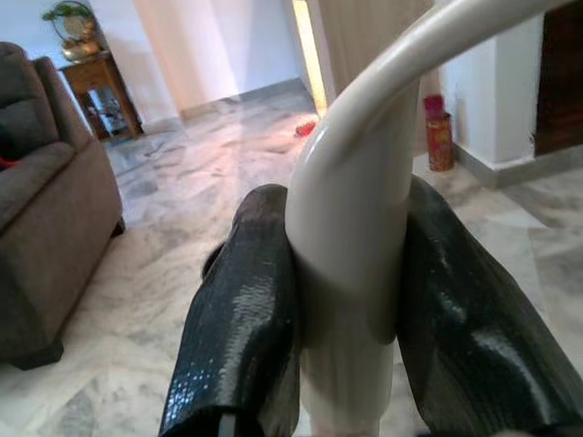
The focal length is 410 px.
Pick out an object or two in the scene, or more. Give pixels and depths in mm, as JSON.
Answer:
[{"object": "curved cream grip", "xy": [362, 171], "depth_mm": 59}]

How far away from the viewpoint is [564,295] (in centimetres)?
101.1

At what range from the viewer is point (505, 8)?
72 millimetres

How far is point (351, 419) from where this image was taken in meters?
0.093

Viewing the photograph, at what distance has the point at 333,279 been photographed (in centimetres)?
6.8

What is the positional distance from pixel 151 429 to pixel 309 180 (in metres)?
1.122

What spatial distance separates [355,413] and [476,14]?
0.087m

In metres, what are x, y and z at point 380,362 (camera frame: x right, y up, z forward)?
(0.018, -0.030, 0.085)

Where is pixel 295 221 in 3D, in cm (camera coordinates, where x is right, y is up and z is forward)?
(0.1, 0.0, 6.6)

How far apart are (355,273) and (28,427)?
1344 millimetres

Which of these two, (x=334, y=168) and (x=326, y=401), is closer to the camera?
(x=334, y=168)

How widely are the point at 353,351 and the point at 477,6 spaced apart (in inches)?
2.73

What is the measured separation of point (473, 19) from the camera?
7.5 centimetres

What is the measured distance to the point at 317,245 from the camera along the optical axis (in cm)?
6.6

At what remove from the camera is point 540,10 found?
0.071m

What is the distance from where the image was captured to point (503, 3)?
0.071m
